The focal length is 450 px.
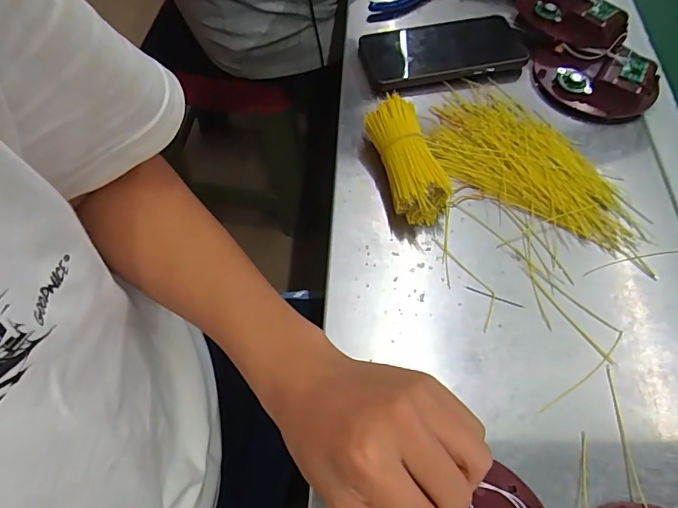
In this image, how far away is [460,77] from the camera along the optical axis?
0.46 m

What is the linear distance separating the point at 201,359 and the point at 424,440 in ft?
0.79

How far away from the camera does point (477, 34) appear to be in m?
0.48

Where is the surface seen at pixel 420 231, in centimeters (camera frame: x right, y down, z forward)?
(7.3, -2.0, 40.6)

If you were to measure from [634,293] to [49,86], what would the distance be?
405 millimetres

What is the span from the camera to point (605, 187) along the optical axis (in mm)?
385

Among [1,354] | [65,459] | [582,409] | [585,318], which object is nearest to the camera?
[1,354]

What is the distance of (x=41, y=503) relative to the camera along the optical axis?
21.5cm

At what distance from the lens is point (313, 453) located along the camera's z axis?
0.24m

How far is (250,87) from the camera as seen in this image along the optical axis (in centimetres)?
89.7

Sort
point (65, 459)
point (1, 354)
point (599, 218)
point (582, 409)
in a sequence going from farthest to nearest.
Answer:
point (599, 218) > point (582, 409) > point (65, 459) > point (1, 354)

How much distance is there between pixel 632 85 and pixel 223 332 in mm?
429

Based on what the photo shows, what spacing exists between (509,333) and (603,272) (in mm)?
98

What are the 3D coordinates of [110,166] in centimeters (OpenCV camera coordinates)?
(-14.5, -5.5, 28.5)

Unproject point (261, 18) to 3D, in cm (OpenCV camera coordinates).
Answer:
(-12.5, -38.1, 72.8)

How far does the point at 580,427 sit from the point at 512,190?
7.46 inches

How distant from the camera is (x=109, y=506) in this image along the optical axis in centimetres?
25.8

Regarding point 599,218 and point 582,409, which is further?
point 599,218

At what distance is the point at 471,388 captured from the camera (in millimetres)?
312

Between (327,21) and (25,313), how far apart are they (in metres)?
0.71

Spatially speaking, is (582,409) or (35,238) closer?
(35,238)

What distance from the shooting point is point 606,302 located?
344 millimetres

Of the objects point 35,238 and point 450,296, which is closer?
point 35,238
